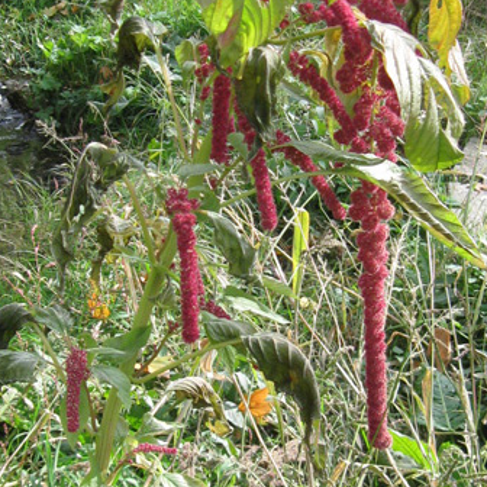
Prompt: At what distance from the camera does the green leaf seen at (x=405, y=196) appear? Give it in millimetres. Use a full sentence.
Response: The camera's distance to the green leaf seen at (x=405, y=196) comes out to 1137 mm.

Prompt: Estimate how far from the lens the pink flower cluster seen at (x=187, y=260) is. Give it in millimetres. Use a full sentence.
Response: The estimated depth of the pink flower cluster seen at (x=187, y=260) from the camera is 1216 mm.

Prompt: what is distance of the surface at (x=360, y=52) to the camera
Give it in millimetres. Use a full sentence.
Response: From the viewpoint of this photo, the surface at (x=360, y=52) is 1153 mm away.

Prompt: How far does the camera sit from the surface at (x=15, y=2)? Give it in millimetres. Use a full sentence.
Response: The surface at (x=15, y=2) sits 6127 mm from the camera.

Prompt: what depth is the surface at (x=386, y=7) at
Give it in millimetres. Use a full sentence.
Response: From the viewpoint of this photo, the surface at (x=386, y=7) is 1185 mm away.

